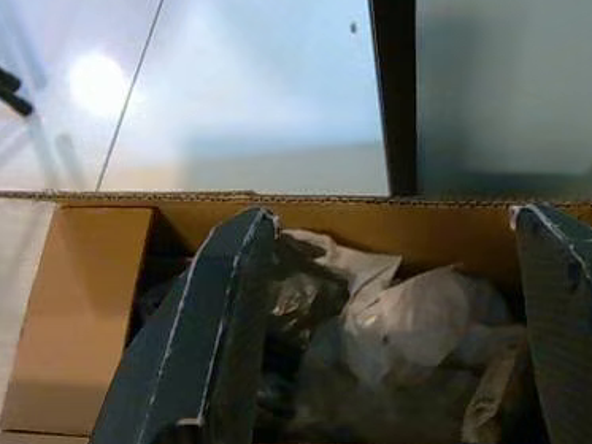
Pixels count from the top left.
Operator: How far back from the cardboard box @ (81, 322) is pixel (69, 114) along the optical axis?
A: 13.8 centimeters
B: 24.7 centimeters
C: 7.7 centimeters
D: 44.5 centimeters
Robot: D
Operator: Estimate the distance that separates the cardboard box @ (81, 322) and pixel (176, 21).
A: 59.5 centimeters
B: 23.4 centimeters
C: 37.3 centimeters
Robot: A
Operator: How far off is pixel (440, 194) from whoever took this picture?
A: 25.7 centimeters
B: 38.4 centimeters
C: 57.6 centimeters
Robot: C
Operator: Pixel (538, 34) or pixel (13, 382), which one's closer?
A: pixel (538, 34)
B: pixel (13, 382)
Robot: A
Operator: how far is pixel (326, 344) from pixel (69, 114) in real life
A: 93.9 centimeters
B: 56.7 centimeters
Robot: B
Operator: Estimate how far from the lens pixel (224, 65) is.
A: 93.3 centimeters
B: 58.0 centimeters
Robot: A
